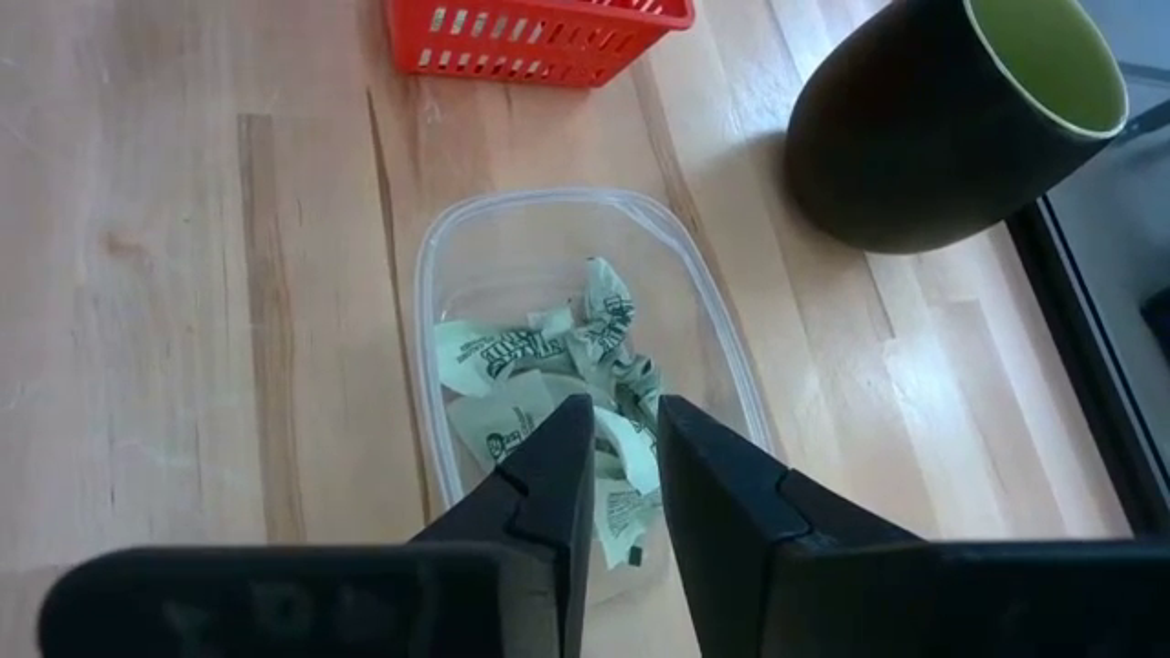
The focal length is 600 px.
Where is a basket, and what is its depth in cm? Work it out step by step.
Position in the image: (542, 42)
Edge pixels: (393, 43), (651, 43)
Apparent size = 651 - 393 = 258 px
Physical size: about 9.5 cm
Depth = focal length * physical size / apparent size = 600 * 9.5 / 258 = 22.1 cm
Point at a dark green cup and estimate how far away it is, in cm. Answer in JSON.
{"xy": [964, 101], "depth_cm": 20.5}
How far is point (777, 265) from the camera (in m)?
0.274
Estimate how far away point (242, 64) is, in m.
0.206
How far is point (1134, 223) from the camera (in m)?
2.136
